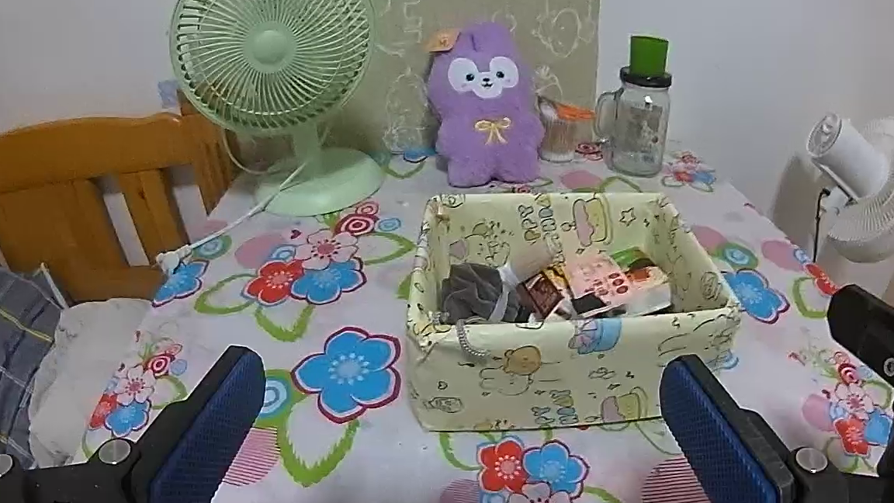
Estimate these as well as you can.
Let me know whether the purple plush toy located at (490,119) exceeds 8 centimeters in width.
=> yes
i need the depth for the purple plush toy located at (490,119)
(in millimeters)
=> 581 millimeters
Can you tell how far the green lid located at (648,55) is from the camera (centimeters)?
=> 55.3 centimeters
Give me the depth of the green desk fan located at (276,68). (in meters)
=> 0.426 meters
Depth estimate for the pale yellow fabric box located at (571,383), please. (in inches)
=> 10.0 inches
